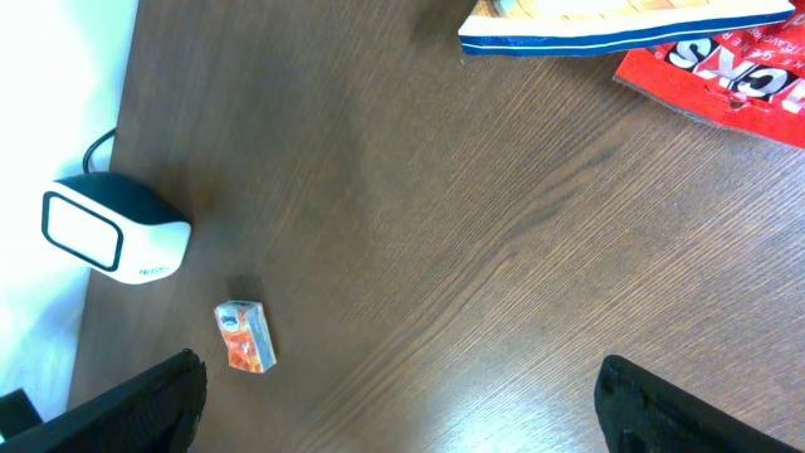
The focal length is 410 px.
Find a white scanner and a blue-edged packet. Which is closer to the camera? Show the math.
White scanner: pixel (116, 230), depth ≈ 40.7 cm
Blue-edged packet: pixel (604, 25), depth ≈ 19.9 cm
Depths: 19.9 < 40.7
Closer: blue-edged packet
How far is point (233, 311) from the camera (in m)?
0.440
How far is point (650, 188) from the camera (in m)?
0.254
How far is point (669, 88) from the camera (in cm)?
20.5
